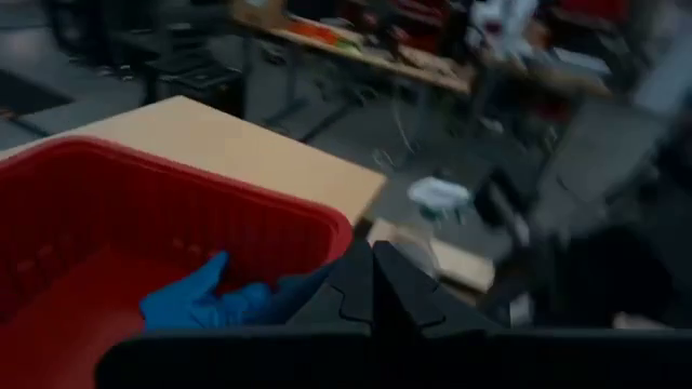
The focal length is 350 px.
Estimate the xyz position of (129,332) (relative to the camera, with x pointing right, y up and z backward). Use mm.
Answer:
(-313, -191, -493)

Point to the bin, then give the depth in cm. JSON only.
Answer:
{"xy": [108, 297], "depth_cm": 52.5}

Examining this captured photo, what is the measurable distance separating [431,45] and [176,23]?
212.9cm

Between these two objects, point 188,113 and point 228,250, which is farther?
point 188,113

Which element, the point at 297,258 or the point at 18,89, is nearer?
the point at 297,258

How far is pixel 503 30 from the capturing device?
220.4 centimetres

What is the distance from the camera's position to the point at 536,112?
9.882ft

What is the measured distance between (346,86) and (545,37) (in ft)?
6.626

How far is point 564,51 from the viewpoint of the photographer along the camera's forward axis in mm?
2278

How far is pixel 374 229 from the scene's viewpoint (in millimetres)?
785

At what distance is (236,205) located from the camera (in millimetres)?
491

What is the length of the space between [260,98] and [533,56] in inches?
93.48

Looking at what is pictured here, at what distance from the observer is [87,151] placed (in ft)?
1.678

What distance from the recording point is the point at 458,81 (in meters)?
2.499

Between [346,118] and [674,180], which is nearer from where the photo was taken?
[674,180]

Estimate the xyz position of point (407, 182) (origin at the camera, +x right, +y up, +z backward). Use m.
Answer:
(0.439, 0.122, -2.651)

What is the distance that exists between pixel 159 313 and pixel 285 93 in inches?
133.96

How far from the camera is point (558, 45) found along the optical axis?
242.9 centimetres
